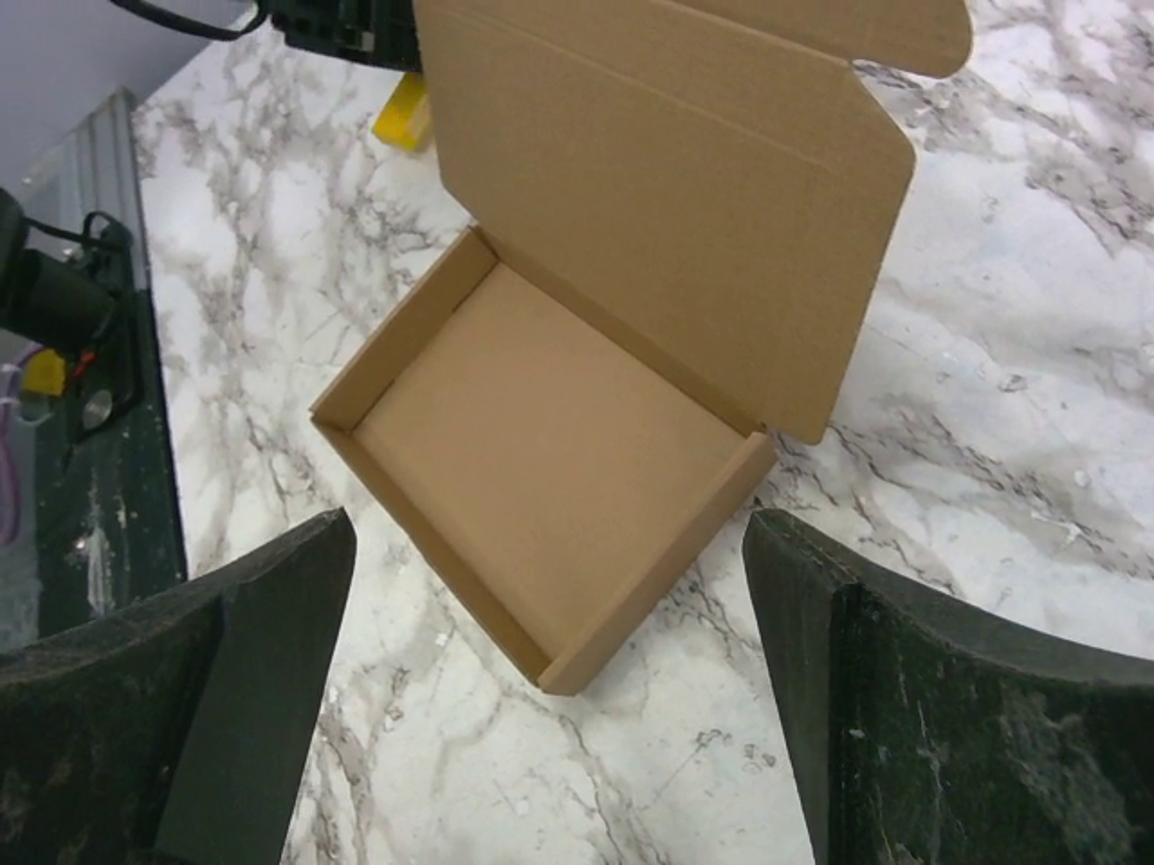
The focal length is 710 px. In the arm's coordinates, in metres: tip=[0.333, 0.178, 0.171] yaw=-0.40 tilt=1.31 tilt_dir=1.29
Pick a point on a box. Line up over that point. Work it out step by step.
Box: pixel (678, 175)
Where the gripper would land: (720, 623)
Error right in the image ≈ 0.022 m (as if seen from straight overhead; perspective puts the point's pixel left of the landing spot)
Error up in the image ≈ 0.133 m
Image right, in the arm's axes = (cos(yaw), sin(yaw)) = (cos(-0.40), sin(-0.40)) = (0.921, -0.389)
Image up, in the arm's axes = (-sin(yaw), cos(yaw)) = (0.389, 0.921)
Move = error right × image right + error up × image up = 0.022 × (0.921, -0.389) + 0.133 × (0.389, 0.921) = (0.072, 0.114) m
Goal = tip + move = (0.333, 0.178) + (0.072, 0.114) = (0.405, 0.292) m
Length of the move = √(0.072² + 0.114²) = 0.135 m
Already lined up (within 0.02 m)? 0.135 ≥ 0.02, so no
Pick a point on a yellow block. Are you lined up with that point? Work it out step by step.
Yellow block: pixel (402, 125)
Where the gripper would land: (720, 623)
Error right in the image ≈ -0.162 m
Error up in the image ≈ 0.309 m
Image right, in the arm's axes = (cos(yaw), sin(yaw)) = (cos(-0.40), sin(-0.40)) = (0.921, -0.389)
Image up, in the arm's axes = (-sin(yaw), cos(yaw)) = (0.389, 0.921)
Move = error right × image right + error up × image up = -0.162 × (0.921, -0.389) + 0.309 × (0.389, 0.921) = (-0.029, 0.348) m
Goal = tip + move = (0.333, 0.178) + (-0.029, 0.348) = (0.304, 0.526) m
Length of the move = √((-0.029)² + 0.348²) = 0.349 m
Lined up (within 0.02 m)? 0.349 ≥ 0.02, so no
